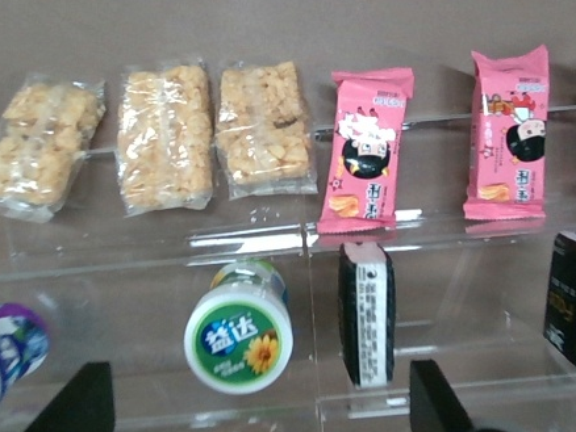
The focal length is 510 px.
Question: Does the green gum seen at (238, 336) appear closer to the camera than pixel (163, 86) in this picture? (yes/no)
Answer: Yes

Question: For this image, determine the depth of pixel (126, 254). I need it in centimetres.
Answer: Approximately 42.0 cm.

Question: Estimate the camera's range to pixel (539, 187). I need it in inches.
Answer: Estimated at 13.9 in.

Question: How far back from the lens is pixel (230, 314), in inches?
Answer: Depth: 10.1 in.

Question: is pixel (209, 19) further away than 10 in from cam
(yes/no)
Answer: Yes

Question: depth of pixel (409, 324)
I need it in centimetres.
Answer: Estimated at 43.2 cm.

